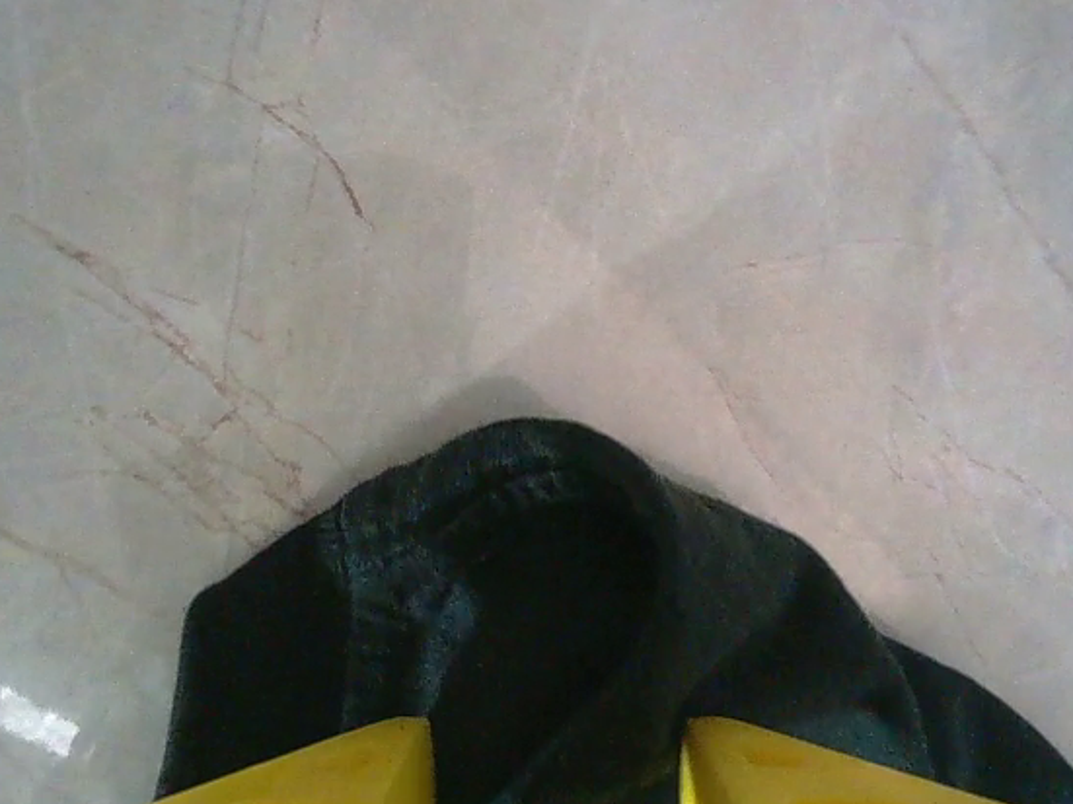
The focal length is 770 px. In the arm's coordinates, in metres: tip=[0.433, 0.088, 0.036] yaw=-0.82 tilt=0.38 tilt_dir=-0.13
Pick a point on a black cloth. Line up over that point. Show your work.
Black cloth: pixel (526, 592)
Spot straight below the gripper: (558, 758)
Error right in the picture ≈ -0.003 m
Error up in the picture ≈ 0.022 m
Picture right, in the arm's axes = (cos(yaw), sin(yaw)) = (cos(-0.82), sin(-0.82)) = (0.682, -0.731)
Picture up, in the arm's axes = (-sin(yaw), cos(yaw)) = (0.731, 0.682)
Move = error right · picture right + error up · picture up = -0.003 · (0.682, -0.731) + 0.022 · (0.731, 0.682) = (0.014, 0.017) m
New position = tip + move = (0.433, 0.088) + (0.014, 0.017) = (0.447, 0.105) m
Length of the move = √(0.014² + 0.017²) = 0.022 m
Lined up already (within 0.02 m)? 0.022 ≥ 0.02, so no
